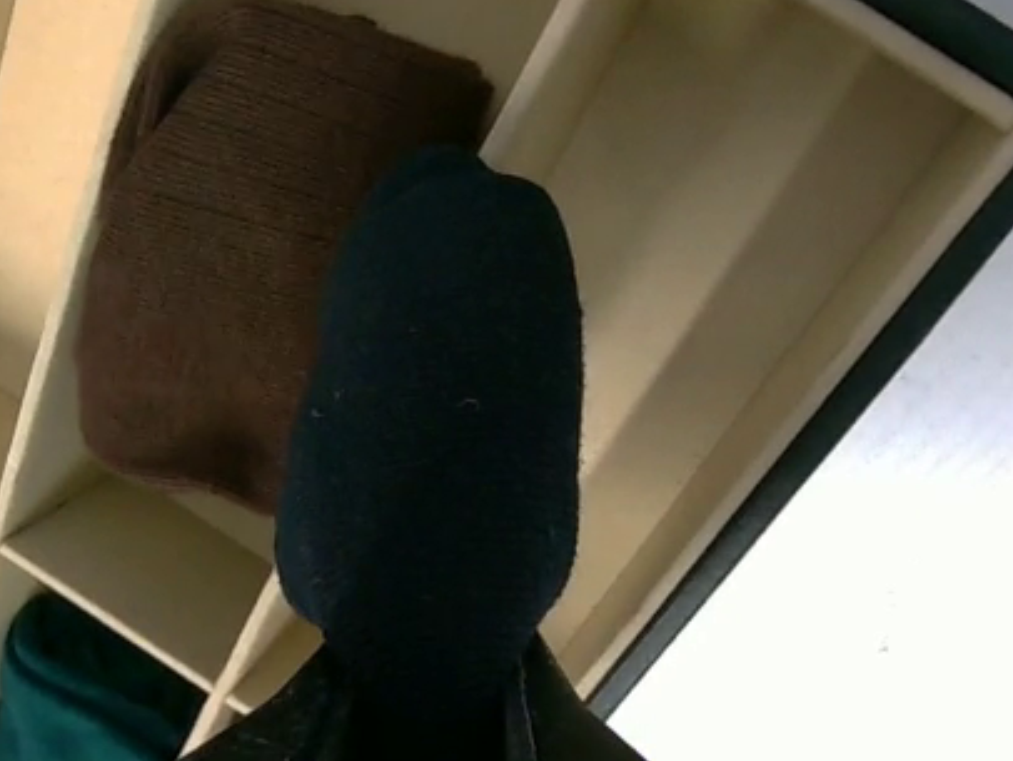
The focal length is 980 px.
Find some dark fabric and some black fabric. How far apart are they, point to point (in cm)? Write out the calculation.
Dark fabric: at (270, 111), depth ≈ 15.1 cm
Black fabric: at (432, 487), depth ≈ 11.4 cm
Gap in the image plane ≈ 6.5 cm
Depth gap = 15.1 - 11.4 = 3.7 cm
Total distance = √(gap in the image plane² + depth gap²) = √(6.5² + 3.7²) = 7.5 cm
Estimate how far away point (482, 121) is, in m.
0.165
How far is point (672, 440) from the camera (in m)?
0.198
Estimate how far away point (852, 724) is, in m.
0.216
